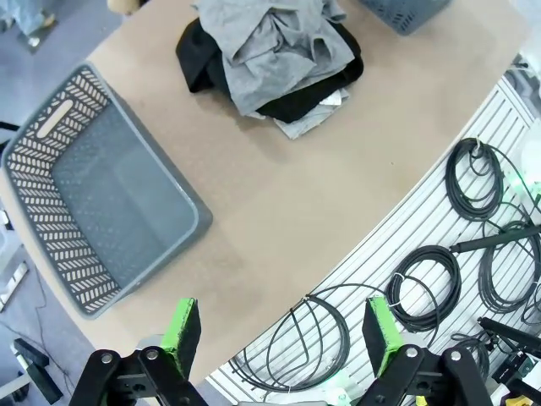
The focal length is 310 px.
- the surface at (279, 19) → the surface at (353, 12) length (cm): 21.6
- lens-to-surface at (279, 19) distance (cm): 34.9
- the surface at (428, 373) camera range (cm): 8.5
